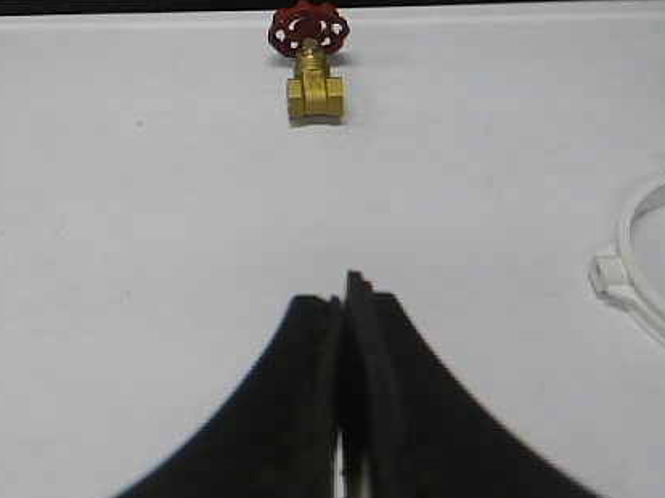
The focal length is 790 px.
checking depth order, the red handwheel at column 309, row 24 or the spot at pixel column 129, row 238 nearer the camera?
the spot at pixel column 129, row 238
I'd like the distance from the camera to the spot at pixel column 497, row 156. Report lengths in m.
0.464 metres
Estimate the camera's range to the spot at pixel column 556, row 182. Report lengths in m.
0.452 metres
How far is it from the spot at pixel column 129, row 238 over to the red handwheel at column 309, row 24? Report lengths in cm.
17.9 centimetres
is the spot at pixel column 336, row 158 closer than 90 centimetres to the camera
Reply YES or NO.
YES
